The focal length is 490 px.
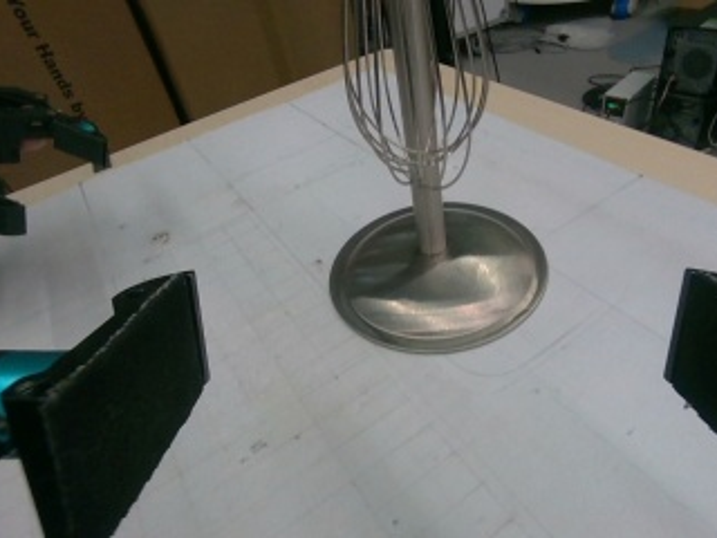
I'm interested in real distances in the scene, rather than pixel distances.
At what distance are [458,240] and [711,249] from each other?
0.530 feet

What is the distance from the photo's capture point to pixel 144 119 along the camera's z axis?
1.859 metres

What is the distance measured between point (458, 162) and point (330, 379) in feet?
0.790

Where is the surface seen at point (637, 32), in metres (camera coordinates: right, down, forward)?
(1.321, -1.121, 2.225)

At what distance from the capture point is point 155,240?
0.428m

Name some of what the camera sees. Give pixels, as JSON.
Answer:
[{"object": "whisk", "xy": [368, 101]}]

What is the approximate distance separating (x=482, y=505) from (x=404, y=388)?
2.86 inches

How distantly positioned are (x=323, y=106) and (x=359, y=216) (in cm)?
23.8

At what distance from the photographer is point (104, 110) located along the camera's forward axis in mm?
1772

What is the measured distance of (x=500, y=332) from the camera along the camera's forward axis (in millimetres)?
283

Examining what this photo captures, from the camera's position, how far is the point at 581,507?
8.12 inches

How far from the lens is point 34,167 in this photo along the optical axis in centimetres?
174.1

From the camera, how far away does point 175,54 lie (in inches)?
67.69

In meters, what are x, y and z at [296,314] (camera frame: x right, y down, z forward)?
(-0.040, 0.030, 0.325)

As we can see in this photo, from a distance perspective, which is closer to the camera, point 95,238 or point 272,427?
point 272,427

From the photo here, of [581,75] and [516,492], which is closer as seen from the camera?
[516,492]

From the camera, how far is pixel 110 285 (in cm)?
39.0
